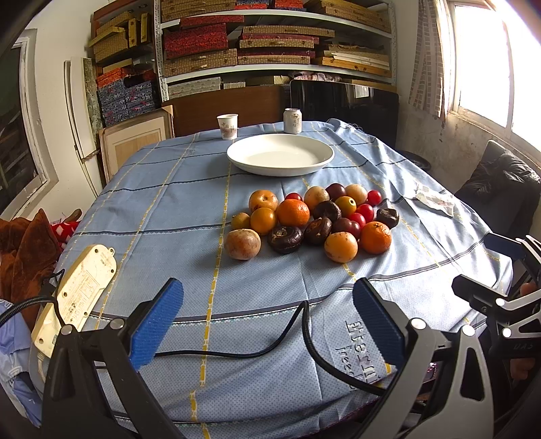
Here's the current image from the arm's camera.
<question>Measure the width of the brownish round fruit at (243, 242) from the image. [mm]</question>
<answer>43</answer>
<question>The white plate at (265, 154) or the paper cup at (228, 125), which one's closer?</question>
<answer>white plate</answer>
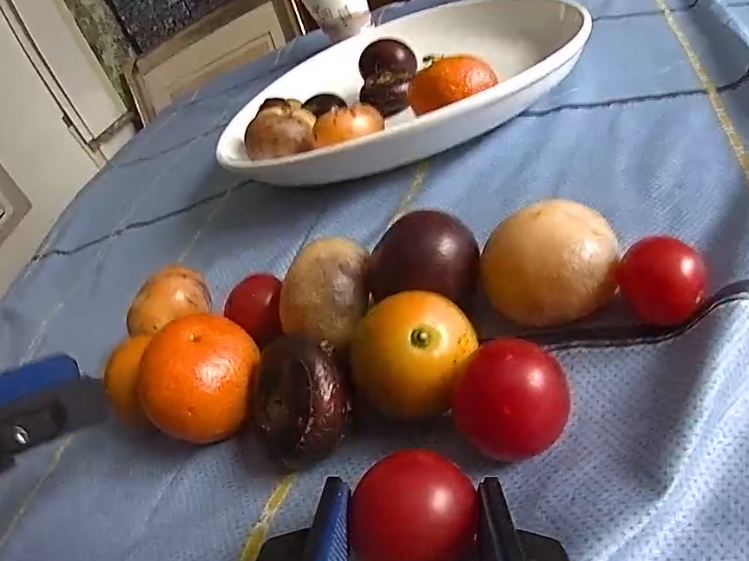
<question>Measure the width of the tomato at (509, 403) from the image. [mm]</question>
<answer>29</answer>
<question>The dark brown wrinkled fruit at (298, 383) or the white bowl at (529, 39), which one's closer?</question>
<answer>dark brown wrinkled fruit</answer>
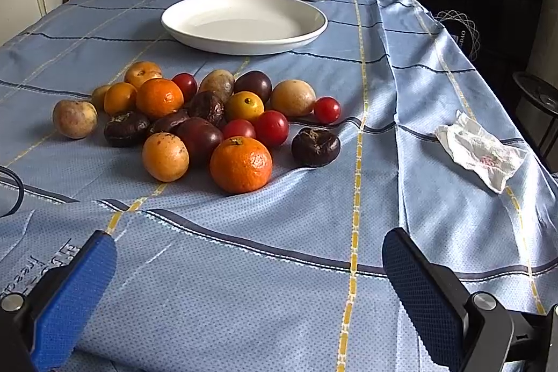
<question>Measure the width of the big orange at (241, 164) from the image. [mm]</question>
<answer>46</answer>
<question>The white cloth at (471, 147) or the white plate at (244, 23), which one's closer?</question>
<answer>white cloth</answer>
